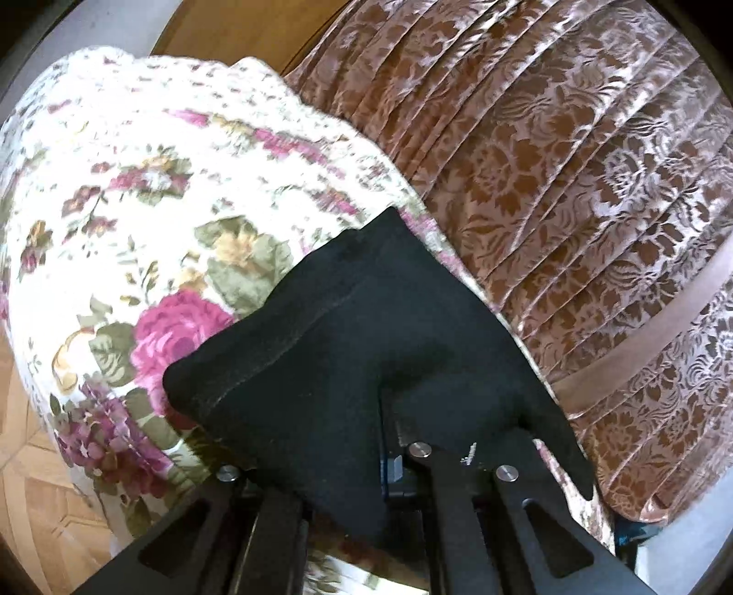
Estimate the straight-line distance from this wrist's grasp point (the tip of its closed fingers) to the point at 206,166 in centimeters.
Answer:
20.0

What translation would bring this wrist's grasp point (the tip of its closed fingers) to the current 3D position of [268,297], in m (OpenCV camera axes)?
(-0.055, -0.046, 0.024)

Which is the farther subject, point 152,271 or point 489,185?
point 489,185

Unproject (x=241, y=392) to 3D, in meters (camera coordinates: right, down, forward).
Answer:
(-0.048, 0.029, 0.099)

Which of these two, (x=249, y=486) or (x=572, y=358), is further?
(x=572, y=358)

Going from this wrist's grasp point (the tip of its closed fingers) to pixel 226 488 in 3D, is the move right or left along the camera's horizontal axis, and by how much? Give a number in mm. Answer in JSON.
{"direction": "left", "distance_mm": 39}

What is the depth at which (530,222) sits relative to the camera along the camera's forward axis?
47.3cm

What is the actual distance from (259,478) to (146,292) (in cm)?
9.5

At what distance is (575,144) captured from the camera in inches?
12.98

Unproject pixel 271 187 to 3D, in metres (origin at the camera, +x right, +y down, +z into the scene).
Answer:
(-0.090, -0.126, 0.241)

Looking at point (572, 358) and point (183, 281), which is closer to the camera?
point (183, 281)

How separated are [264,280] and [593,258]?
624mm

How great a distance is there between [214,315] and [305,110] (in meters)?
0.580

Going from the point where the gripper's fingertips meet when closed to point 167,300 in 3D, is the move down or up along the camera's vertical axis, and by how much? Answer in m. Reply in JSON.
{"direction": "up", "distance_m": 0.042}

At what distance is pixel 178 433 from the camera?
3.47 inches

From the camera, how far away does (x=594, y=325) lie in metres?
0.466

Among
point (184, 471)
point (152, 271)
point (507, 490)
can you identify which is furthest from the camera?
point (152, 271)

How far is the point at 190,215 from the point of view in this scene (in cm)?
14.0

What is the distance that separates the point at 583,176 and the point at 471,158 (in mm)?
239

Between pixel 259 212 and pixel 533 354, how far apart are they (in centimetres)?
67.5

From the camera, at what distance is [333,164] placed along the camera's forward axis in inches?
14.93

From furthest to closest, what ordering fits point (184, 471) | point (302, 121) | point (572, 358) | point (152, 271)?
point (572, 358) → point (302, 121) → point (152, 271) → point (184, 471)

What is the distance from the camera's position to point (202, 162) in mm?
169

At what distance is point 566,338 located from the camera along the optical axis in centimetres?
52.4

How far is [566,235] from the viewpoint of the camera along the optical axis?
0.438 m

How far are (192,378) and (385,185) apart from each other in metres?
0.471

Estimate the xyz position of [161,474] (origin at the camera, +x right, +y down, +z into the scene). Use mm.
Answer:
(-80, 62, 76)
